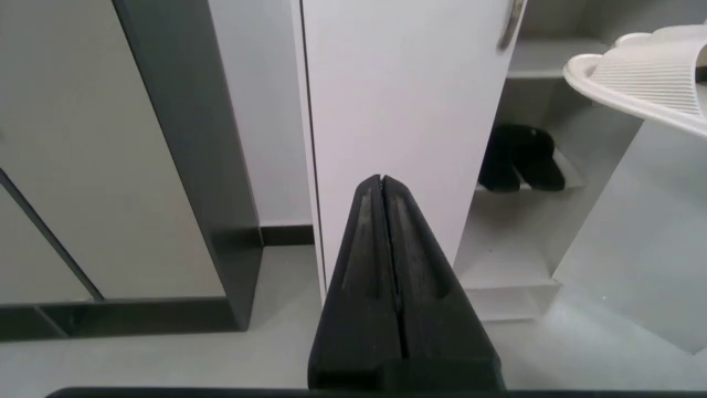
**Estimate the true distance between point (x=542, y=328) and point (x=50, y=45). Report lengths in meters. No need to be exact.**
approximately 0.92m

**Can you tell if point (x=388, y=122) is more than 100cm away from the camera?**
no

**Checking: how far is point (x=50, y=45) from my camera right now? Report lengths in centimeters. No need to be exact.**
approximately 37cm

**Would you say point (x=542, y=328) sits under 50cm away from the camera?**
no

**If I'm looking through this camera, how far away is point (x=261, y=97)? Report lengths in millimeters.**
approximately 682mm

